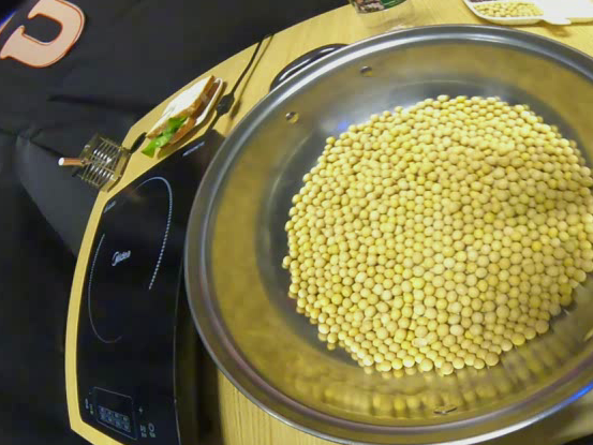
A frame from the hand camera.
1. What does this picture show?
A large metal pan of dried yellow beans sits on a wooden table beside a black Midea cooktop, with a sandwich and a small wire holder nearby.
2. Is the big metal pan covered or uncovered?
Uncovered
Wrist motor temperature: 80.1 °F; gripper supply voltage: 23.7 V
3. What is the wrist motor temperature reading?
80.1 °F
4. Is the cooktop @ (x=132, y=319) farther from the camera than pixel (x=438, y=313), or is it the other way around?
Between the cooktop @ (x=132, y=319) and pixel (x=438, y=313), the one lying at greater depth is the cooktop @ (x=132, y=319).
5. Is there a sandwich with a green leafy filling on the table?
Yes, a sandwich with some green leaf showing is on the table.
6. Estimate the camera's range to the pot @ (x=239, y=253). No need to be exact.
From where the picture was taken, the pot @ (x=239, y=253) is about 0.22 m away.
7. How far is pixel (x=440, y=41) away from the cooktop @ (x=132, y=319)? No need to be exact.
The cooktop @ (x=132, y=319) lies at a distance from pixel (x=440, y=41) of about 0.34 m.
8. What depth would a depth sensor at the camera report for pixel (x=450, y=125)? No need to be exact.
Pixel (x=450, y=125) has a depth from the camera of 0.19 m.
